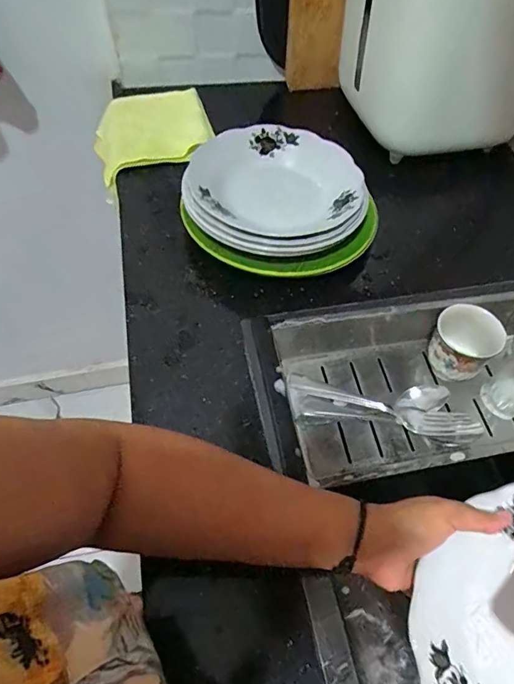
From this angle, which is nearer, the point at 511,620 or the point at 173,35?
the point at 511,620

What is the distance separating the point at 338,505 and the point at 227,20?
0.714 m

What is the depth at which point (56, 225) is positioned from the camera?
1.214 m

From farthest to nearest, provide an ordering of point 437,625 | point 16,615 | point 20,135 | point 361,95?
point 20,135 → point 361,95 → point 437,625 → point 16,615

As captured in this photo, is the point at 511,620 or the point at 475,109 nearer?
the point at 511,620

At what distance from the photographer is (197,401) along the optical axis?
486 mm

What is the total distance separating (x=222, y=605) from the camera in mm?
377

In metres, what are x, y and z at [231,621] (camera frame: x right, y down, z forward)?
(-0.019, 0.223, 0.371)

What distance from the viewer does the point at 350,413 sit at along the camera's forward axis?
1.697 feet

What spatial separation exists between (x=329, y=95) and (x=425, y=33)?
23.6cm

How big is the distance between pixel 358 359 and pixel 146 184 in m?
0.372

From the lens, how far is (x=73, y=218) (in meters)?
1.186

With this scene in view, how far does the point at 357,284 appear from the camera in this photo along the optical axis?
0.608 meters

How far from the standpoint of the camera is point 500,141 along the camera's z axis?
688mm

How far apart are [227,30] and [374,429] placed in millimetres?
640

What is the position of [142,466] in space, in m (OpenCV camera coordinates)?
(-0.080, 0.089, 0.342)

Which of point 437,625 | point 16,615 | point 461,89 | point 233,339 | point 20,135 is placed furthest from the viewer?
point 20,135

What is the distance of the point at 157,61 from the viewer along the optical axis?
75.6 centimetres

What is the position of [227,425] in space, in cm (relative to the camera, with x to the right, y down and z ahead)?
(-2.8, 8.4, 47.6)

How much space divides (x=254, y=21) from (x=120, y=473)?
2.370 ft

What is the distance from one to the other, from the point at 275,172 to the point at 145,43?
0.971 feet

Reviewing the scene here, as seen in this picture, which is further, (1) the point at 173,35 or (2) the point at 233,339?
(1) the point at 173,35

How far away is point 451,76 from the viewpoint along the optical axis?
60.3 cm
